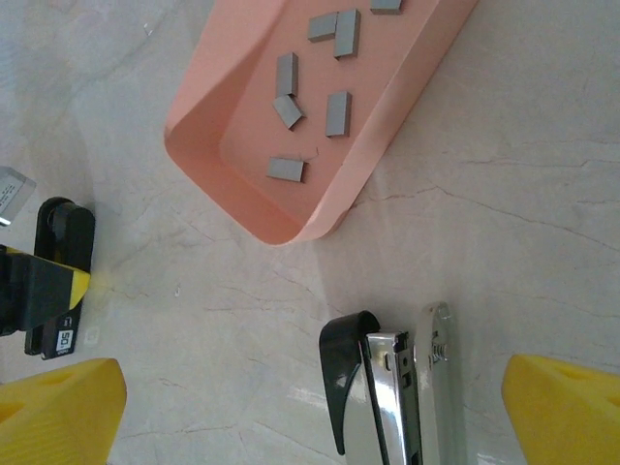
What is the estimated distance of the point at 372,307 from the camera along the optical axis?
20.4cm

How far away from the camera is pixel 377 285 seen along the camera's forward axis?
20.4cm

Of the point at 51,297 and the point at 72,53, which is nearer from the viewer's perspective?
the point at 51,297

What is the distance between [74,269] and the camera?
13.18 inches

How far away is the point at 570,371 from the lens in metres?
0.079

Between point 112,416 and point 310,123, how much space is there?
0.613 ft

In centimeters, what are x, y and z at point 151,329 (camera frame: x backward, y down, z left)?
(-30.7, 7.8, 12.5)

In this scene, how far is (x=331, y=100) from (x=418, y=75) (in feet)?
0.192

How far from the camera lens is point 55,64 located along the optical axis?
1.413 feet

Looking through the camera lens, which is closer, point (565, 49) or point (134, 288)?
point (565, 49)

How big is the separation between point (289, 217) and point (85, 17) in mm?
351

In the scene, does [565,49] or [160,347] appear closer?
[565,49]

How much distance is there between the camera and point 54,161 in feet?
1.373

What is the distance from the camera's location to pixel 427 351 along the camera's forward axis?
153mm

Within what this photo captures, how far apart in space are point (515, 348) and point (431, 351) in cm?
4.4

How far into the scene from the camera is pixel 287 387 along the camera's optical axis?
232 mm

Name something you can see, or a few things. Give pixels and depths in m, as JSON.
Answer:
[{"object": "open stapler", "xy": [396, 387], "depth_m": 0.171}, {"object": "tray", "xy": [208, 107], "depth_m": 0.254}]

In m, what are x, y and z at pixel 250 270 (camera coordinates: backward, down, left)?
(-0.253, 0.024, 0.037)
